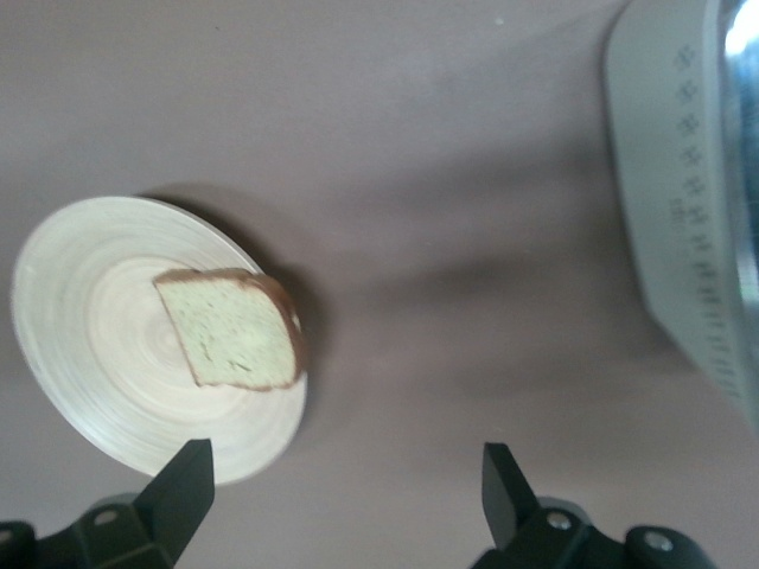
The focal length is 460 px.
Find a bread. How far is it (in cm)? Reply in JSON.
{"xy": [233, 331], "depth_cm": 39.7}
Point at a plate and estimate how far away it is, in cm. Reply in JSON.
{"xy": [82, 321], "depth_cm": 46.7}
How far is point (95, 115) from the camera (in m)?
0.40
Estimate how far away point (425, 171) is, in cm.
36.2
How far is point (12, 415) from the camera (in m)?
0.56
